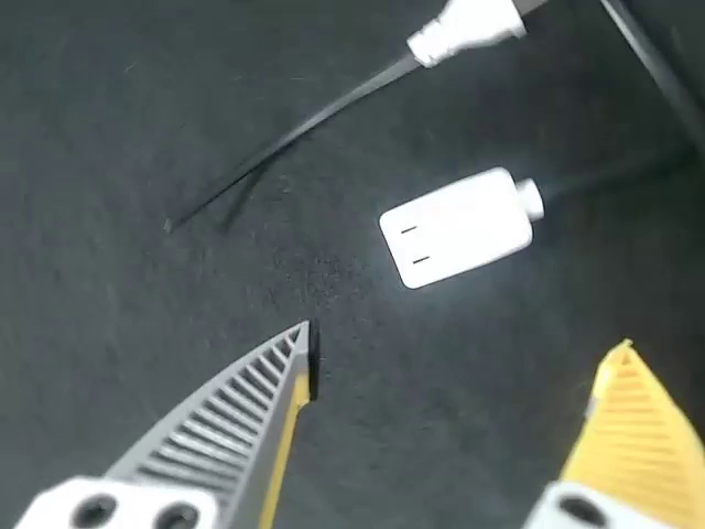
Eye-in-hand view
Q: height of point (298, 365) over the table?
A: Relative to the table, the height of point (298, 365) is 10.1 cm.
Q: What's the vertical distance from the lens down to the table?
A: The camera is 20.2 cm above the table.
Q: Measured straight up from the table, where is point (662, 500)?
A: Relative to the table, the height of point (662, 500) is 11.2 cm.
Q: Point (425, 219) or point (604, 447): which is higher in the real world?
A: Of point (425, 219) and point (604, 447), point (604, 447) is higher.
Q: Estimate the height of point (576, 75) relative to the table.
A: Relative to the table, the height of point (576, 75) is 0.0 cm.
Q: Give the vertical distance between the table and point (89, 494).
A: Point (89, 494) is 14.8 cm above the table.
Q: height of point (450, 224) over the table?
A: Relative to the table, the height of point (450, 224) is 2.1 cm.
